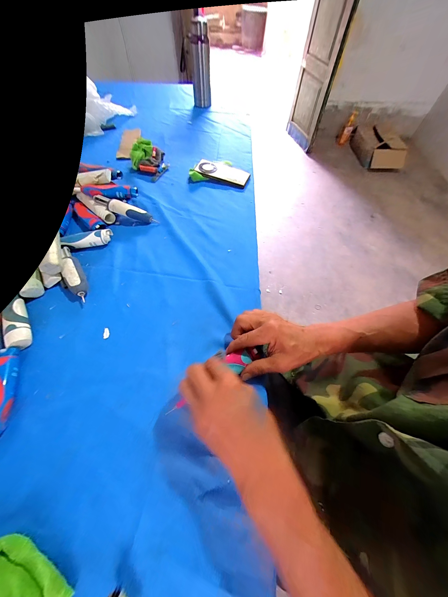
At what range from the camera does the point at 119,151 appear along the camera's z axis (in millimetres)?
702

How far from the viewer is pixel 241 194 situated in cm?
58.6

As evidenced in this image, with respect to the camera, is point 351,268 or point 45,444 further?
point 351,268

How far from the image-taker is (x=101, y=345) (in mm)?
353

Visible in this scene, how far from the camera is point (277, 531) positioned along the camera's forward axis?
0.597ft

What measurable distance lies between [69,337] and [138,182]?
0.478 metres

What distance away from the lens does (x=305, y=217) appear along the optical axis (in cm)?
142.3

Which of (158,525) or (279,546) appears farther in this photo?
(158,525)

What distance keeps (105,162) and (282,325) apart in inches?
29.76

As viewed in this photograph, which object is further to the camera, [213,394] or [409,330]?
[409,330]

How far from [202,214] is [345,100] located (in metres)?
1.915

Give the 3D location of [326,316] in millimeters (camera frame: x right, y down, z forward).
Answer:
(542, 94, 1079)

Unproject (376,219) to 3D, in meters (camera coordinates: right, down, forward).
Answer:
(1.025, -0.532, 1.375)

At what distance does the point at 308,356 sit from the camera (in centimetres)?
30.5

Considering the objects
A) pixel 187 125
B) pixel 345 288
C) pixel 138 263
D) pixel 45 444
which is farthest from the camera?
pixel 345 288

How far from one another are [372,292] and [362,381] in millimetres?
1015

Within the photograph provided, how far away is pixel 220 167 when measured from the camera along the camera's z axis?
0.611 m

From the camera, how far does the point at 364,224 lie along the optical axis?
4.526ft

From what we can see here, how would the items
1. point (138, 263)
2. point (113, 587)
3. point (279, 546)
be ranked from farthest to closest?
point (138, 263)
point (113, 587)
point (279, 546)

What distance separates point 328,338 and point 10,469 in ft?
1.552

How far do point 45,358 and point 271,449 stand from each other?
369 mm

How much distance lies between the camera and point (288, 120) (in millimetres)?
2004

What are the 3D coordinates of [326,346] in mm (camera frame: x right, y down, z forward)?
(157, 73, 312)
